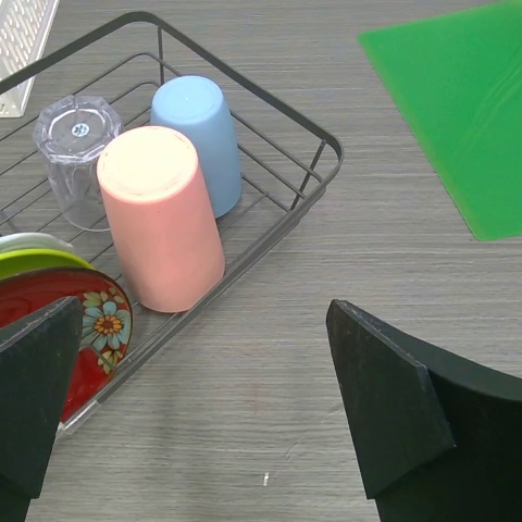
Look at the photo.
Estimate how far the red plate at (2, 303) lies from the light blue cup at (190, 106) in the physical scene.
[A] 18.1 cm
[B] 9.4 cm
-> A
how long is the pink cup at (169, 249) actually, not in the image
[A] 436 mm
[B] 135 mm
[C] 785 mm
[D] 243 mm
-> B
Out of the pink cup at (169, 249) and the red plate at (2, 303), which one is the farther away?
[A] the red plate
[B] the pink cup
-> B
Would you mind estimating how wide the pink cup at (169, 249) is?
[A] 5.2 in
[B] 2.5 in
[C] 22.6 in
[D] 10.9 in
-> B
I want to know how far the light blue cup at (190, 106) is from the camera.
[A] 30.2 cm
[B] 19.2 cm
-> A
